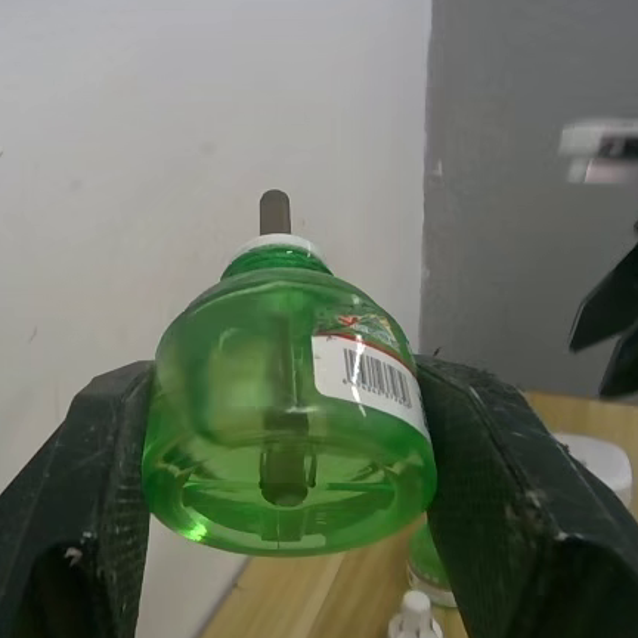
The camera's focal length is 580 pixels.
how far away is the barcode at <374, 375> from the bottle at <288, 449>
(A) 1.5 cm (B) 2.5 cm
A
